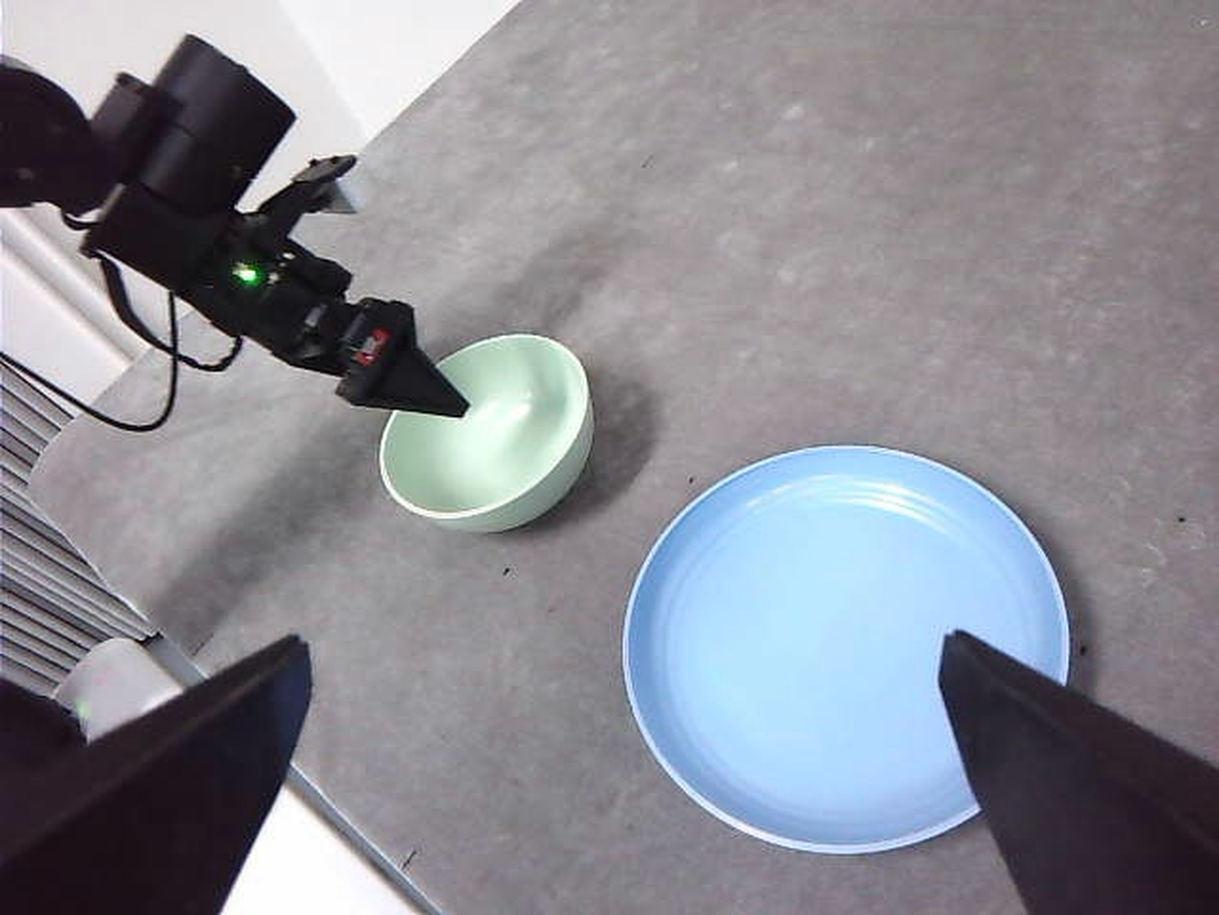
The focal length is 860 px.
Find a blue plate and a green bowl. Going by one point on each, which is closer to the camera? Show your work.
Blue plate: at (797, 599), depth ≈ 42.9 cm
Green bowl: at (484, 471), depth ≈ 55.5 cm
Comparison: 42.9 < 55.5
Answer: blue plate
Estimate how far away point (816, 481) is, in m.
0.456
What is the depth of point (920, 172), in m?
0.588
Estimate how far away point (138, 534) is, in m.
0.633
